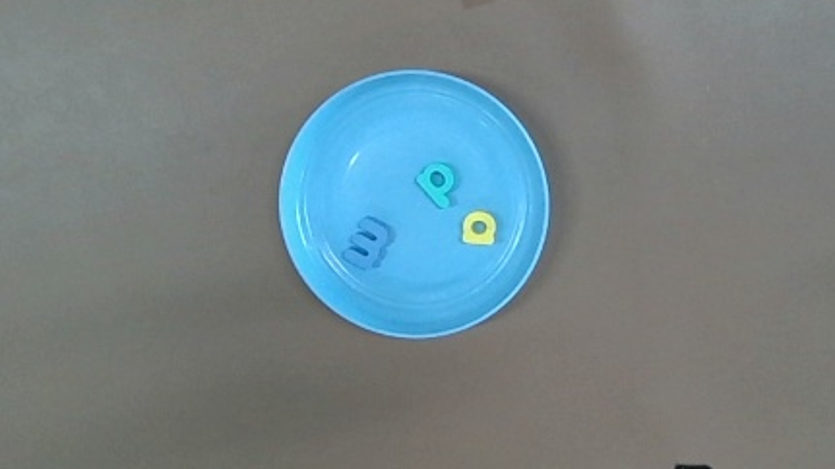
<question>Width across the blue plate, please. [centimetres] No need to be exact. Don't use digits.</question>
<answer>Twenty centimetres.</answer>
